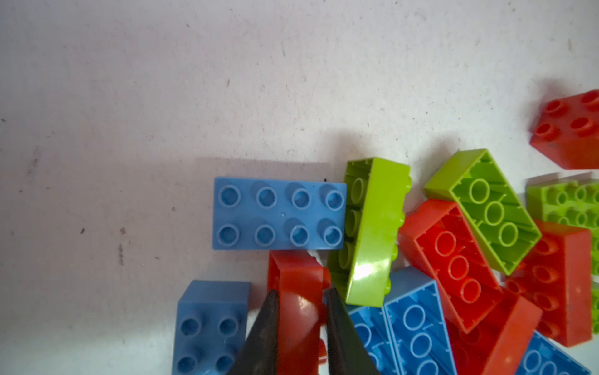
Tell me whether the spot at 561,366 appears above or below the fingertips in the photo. below
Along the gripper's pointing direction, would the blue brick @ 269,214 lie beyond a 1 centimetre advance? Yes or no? yes
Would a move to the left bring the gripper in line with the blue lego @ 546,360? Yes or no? no
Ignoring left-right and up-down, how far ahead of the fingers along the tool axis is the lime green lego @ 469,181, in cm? approximately 4.4 centimetres
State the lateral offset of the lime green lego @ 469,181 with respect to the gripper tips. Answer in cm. right: 9.6 centimetres
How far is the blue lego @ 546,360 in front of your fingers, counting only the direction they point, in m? approximately 0.009 metres
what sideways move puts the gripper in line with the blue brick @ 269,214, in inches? left: 0.5 inches
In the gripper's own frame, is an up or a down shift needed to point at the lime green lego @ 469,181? up
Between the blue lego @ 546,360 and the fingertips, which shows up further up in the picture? the fingertips
